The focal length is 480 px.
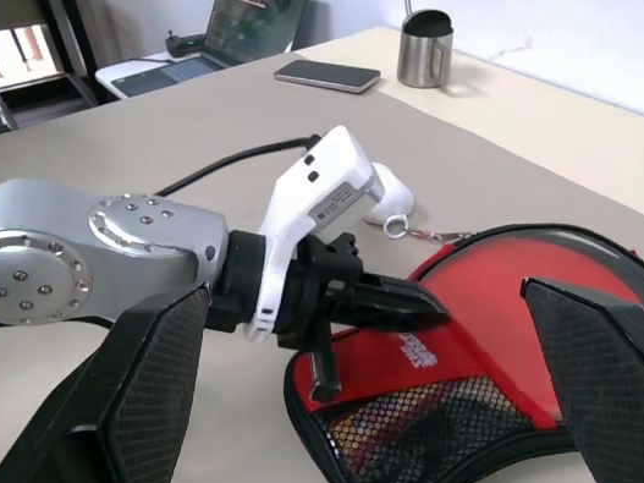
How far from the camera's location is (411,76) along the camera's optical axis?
26.92 inches

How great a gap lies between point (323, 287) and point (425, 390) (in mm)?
95

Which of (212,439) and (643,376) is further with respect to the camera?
(212,439)

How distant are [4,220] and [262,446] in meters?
0.183

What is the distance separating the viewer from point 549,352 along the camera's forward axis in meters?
0.094

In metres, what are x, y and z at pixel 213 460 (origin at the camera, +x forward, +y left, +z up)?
(0.271, 0.063, -0.127)

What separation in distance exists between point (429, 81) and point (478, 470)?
1.811 feet

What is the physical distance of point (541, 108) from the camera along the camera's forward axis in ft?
2.056

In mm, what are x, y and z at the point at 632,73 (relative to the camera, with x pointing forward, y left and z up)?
(592, -381, 206)

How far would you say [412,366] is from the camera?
0.288 meters

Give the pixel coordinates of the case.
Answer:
(479, 329)

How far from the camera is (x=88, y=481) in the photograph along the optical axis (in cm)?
5.9

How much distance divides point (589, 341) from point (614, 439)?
0.015 m

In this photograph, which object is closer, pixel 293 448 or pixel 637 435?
pixel 637 435

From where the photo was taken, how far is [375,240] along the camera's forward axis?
41.2 cm

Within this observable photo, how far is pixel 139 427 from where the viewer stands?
0.220 ft

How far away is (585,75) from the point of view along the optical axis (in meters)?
0.637

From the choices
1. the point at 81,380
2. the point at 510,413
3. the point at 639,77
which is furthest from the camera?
the point at 639,77
